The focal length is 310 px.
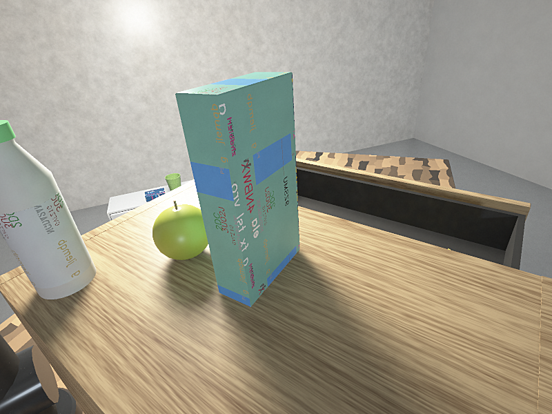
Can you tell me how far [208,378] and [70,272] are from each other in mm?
181

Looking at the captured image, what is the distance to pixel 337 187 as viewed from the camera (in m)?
0.593

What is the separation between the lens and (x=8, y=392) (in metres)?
0.405

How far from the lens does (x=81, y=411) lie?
1.683 ft

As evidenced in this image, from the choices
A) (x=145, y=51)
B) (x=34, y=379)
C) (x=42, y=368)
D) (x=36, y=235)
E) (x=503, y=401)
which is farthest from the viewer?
(x=145, y=51)

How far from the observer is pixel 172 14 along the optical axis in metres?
2.303

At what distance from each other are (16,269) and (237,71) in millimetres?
2578

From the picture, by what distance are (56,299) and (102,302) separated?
0.050m

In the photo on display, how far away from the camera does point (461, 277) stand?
0.297 metres

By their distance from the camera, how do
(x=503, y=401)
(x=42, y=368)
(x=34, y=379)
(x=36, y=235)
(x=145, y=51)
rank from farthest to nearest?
(x=145, y=51)
(x=42, y=368)
(x=34, y=379)
(x=36, y=235)
(x=503, y=401)

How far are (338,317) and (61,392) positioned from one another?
1.691 ft

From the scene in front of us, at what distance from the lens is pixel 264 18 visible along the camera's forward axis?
8.306 feet

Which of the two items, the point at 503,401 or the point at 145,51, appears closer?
the point at 503,401

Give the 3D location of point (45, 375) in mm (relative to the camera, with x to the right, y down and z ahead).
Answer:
(-332, 243, 454)

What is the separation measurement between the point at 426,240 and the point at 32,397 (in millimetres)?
600

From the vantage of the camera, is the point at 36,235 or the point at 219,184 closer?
the point at 219,184

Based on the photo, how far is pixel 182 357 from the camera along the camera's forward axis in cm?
24.6

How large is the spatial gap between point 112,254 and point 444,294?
1.159ft

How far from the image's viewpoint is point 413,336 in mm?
247

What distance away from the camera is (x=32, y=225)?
0.274 m

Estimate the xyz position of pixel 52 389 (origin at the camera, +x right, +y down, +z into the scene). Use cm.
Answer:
(-32.3, 26.4, 45.5)

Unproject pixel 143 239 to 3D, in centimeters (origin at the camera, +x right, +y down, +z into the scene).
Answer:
(-16.5, 4.0, 39.3)
